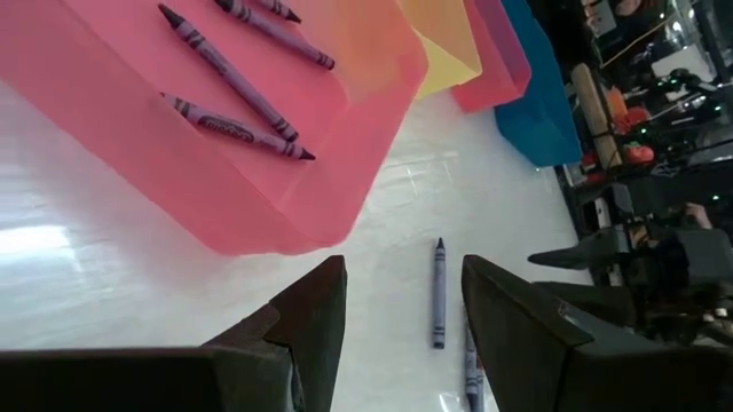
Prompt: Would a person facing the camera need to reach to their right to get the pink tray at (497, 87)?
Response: no

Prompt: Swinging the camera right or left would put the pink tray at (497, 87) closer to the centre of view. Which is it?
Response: right

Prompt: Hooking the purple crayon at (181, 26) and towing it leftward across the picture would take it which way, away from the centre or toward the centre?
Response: away from the centre

